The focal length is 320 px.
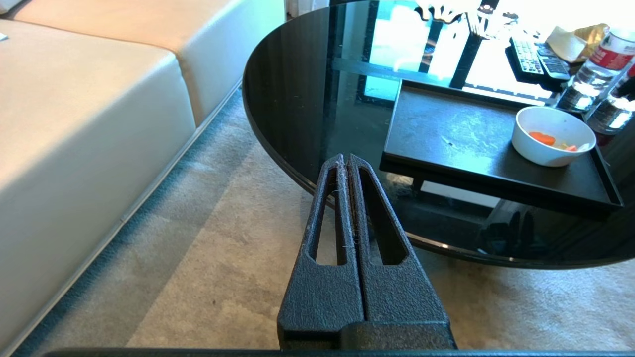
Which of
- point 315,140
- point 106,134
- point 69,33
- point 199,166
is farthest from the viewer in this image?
point 199,166

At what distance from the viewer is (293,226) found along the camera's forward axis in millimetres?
968

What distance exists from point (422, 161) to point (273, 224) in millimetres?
566

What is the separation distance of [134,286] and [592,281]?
1220mm

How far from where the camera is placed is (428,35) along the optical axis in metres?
0.876

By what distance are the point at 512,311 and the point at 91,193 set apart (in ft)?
3.355

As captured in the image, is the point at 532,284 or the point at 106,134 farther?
the point at 532,284

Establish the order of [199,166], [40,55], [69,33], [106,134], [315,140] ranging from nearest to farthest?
[315,140] < [106,134] < [40,55] < [69,33] < [199,166]

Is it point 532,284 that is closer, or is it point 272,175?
point 532,284

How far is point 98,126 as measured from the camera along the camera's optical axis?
65.7cm

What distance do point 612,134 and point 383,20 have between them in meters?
0.617

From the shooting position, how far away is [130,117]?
0.740 metres

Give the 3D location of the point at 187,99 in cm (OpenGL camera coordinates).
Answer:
(-38.0, 25.6, -95.5)

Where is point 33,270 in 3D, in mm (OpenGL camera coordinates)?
(-517, -155, -592)

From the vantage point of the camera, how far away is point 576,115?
65.6 centimetres

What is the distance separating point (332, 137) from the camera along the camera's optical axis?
1.888ft

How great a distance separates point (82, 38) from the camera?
85.4 cm

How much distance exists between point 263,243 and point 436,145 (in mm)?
564

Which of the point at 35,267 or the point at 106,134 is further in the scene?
the point at 106,134

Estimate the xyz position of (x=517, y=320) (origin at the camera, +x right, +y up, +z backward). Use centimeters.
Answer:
(50.1, -33.3, -79.8)

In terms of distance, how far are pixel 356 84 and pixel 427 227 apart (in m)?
0.372

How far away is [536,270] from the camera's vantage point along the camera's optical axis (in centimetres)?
89.0

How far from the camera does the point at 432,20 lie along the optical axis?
94.8 cm
